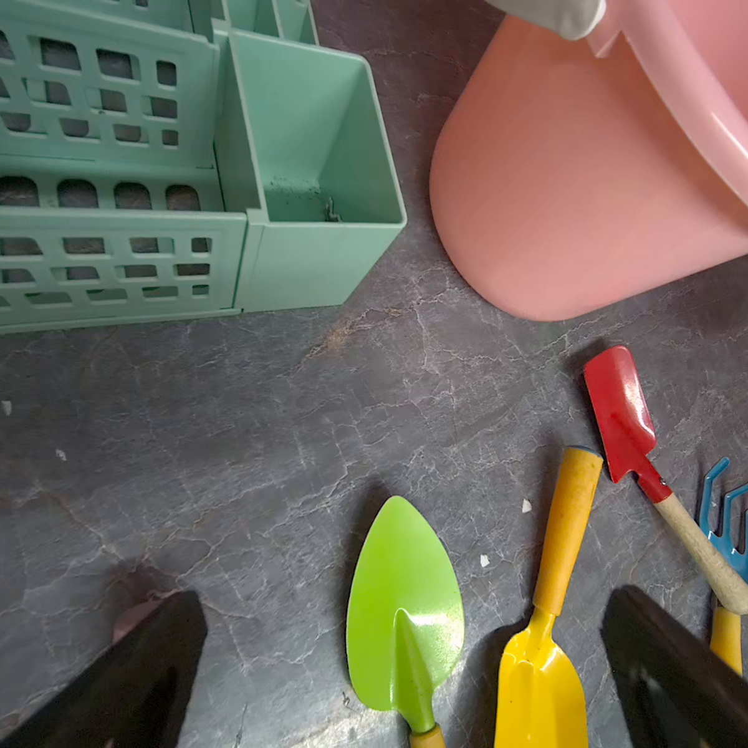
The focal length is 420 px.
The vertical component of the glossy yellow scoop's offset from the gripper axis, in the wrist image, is 7.7 in down.
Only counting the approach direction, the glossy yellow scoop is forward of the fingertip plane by 3.3 in.
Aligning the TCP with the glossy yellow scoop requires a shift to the right.
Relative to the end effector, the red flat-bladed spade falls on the right.
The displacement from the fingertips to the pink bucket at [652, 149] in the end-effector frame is 3.8 in to the right, 3.4 in up and 4.8 in forward.
